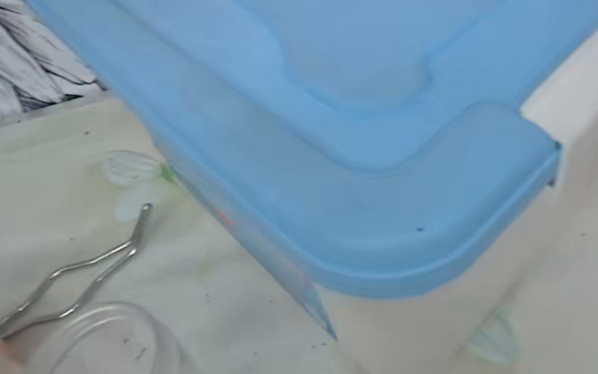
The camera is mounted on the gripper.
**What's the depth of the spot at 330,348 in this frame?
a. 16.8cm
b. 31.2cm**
b

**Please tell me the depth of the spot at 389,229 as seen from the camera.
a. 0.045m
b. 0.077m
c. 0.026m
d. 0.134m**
d

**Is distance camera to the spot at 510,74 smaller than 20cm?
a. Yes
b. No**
a

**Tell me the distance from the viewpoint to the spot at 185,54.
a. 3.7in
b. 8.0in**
b

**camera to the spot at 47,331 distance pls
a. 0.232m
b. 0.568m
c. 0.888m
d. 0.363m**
d

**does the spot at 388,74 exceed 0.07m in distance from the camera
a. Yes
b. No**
a

